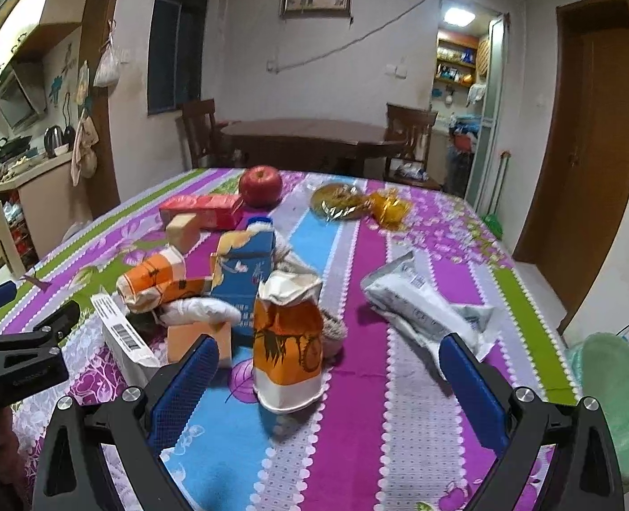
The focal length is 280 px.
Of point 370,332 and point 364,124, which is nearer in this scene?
point 370,332

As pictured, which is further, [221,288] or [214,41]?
[214,41]

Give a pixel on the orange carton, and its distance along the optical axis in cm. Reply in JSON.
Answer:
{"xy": [289, 346], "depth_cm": 15.7}

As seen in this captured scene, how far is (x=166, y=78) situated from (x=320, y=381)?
7.455 feet

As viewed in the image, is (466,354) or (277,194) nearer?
(466,354)

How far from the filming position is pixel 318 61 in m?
1.936

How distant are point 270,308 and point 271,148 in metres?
1.260

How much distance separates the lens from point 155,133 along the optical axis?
60.76 inches

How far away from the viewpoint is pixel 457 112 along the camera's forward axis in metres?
3.067

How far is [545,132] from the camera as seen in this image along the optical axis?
4.469ft

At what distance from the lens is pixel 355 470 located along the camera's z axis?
5.28 inches

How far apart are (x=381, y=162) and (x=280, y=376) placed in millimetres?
2309

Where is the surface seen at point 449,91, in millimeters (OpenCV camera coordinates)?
(1829, -2287, 2972)

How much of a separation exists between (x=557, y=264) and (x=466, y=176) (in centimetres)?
152.8

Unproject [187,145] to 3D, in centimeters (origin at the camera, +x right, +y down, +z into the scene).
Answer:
(-105.2, -90.3, 197.1)

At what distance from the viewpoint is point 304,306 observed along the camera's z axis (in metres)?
0.168

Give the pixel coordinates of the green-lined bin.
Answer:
(620, 405)

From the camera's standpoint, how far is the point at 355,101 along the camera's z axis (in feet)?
6.790

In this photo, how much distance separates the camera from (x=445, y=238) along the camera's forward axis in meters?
0.421
